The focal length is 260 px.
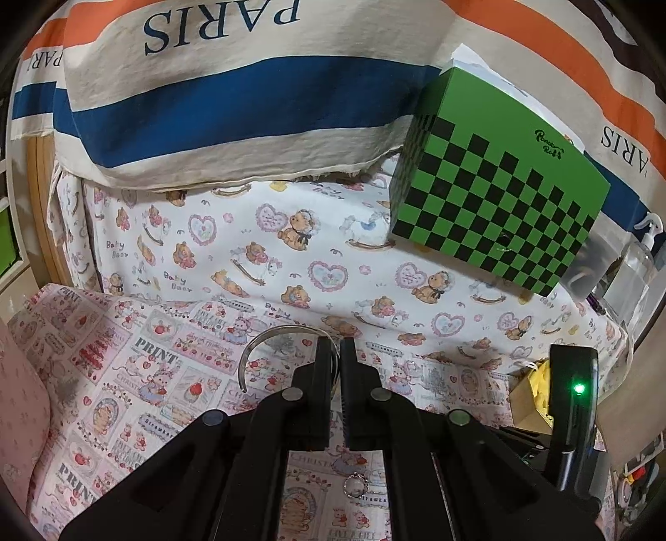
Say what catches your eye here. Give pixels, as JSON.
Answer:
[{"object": "thin silver bangle", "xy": [267, 341]}]

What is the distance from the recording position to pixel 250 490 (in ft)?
0.133

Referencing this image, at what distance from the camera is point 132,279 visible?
0.961ft

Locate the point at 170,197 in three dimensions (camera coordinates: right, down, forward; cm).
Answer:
(-16.4, -8.1, 21.4)

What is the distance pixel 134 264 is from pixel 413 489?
0.386 m

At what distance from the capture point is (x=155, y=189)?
0.626 feet

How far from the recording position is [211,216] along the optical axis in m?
0.217

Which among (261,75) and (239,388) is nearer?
(261,75)

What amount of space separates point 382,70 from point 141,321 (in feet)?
1.072

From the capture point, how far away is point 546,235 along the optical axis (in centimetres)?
15.1

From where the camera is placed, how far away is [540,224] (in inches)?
5.81

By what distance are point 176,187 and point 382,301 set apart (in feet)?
0.730

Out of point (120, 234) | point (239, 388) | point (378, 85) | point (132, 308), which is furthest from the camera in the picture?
point (120, 234)

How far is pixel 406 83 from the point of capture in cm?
16.5

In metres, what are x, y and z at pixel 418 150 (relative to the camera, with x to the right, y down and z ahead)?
(0.063, -0.092, 0.161)

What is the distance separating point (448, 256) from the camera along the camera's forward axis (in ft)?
0.672

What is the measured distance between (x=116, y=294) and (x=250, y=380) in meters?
0.260
